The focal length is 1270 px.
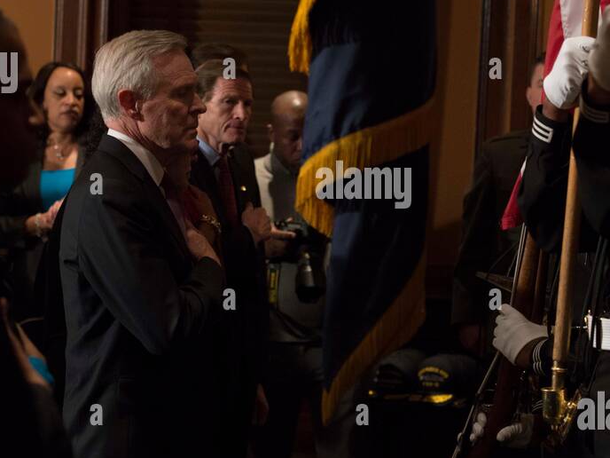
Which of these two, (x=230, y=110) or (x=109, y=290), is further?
(x=230, y=110)

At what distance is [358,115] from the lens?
7.59 ft

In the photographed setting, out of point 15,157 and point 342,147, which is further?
point 342,147

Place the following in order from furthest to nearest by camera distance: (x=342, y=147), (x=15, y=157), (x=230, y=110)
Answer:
(x=230, y=110) > (x=342, y=147) > (x=15, y=157)

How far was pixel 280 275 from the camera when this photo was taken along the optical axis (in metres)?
4.40

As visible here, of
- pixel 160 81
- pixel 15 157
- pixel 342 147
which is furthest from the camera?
pixel 160 81

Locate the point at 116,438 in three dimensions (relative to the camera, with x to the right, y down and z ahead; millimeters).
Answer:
(-374, 415, 2554)

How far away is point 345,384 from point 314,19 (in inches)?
26.3

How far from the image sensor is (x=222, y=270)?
2763 mm

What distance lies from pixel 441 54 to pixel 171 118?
0.66 meters

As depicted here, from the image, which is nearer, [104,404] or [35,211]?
[104,404]

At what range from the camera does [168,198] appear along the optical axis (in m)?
2.90

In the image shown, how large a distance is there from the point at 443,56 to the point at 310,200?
0.39 meters

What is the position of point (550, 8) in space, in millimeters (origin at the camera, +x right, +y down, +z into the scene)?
(932, -838, 4808)

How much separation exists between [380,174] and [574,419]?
2.16ft

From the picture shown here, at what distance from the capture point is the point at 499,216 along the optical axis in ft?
14.4

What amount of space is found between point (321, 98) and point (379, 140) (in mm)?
132

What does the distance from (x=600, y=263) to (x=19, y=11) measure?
3.15 m

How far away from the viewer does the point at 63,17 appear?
5.00m

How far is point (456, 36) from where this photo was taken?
4898 mm

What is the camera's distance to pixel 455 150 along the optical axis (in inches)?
194

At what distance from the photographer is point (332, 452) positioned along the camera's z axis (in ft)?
14.2

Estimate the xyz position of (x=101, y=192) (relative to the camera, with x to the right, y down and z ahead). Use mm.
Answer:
(-413, -75, 2613)
